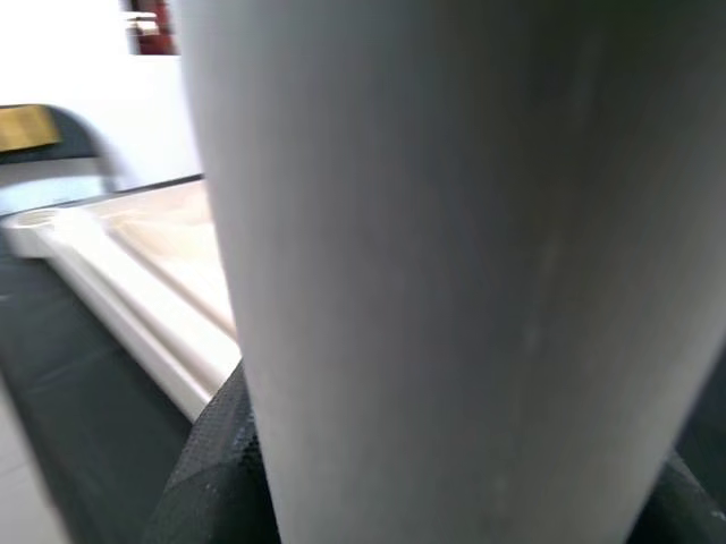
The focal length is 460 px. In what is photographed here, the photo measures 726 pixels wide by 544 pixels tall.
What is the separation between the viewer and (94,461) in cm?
24.2

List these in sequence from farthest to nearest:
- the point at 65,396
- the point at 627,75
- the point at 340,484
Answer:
the point at 65,396 > the point at 340,484 > the point at 627,75

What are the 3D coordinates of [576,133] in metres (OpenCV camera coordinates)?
(0.020, -0.012, 0.043)

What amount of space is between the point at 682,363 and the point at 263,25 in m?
0.061

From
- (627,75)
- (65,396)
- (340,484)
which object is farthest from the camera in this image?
(65,396)

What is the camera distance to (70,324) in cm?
35.6

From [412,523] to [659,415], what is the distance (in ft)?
0.116

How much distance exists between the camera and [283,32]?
0.044 m

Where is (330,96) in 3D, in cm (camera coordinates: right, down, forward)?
(-0.3, -1.6, 4.5)

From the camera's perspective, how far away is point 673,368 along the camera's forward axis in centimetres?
5.5

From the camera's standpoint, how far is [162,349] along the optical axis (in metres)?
0.274

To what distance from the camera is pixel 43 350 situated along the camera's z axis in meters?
0.332

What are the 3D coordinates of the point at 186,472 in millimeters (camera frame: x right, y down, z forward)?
(-23, 28, 62)

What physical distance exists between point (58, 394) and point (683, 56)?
0.346 metres

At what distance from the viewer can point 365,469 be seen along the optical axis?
6.0 cm

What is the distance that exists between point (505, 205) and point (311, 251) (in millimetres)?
21

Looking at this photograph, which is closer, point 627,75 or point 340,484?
point 627,75

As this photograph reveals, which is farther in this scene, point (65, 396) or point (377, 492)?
point (65, 396)

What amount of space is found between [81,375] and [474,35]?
34.1 cm

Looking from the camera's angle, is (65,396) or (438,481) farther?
(65,396)

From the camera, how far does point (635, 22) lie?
0.039m

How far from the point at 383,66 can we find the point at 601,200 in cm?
2.5

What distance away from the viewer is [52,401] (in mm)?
285
